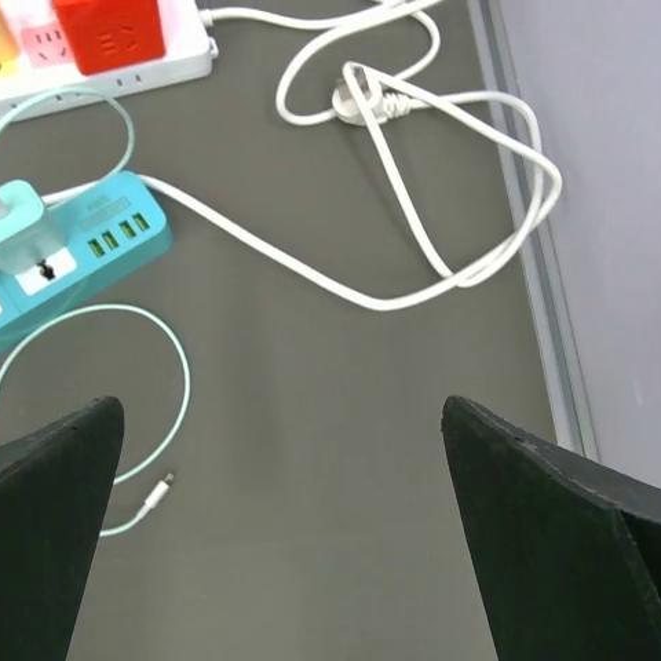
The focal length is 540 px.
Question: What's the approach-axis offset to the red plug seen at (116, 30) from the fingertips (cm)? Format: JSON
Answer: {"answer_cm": 27.5}

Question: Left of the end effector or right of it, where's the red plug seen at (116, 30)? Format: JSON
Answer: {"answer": "left"}

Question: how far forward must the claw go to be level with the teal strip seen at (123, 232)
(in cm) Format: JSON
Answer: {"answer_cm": 18.2}

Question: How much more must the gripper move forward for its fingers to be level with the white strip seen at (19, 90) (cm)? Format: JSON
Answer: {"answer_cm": 26.7}

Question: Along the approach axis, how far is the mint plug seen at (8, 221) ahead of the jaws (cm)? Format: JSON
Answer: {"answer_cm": 14.7}

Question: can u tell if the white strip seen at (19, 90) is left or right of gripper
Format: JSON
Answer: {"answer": "left"}

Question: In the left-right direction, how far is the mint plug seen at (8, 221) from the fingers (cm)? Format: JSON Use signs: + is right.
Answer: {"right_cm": -14.6}

